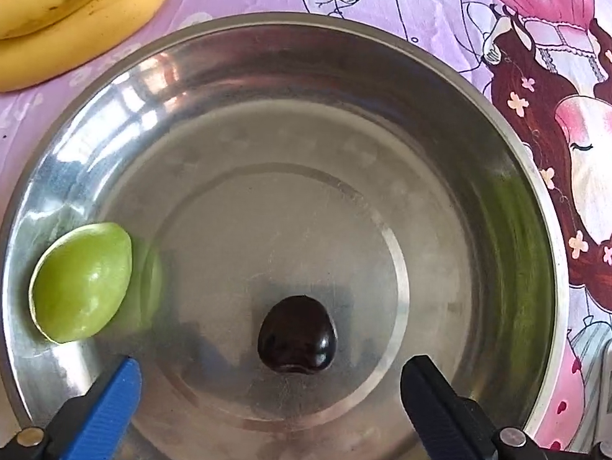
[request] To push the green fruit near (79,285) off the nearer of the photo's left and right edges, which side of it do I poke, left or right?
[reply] right
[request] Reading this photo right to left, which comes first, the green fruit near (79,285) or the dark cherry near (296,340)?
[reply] the dark cherry
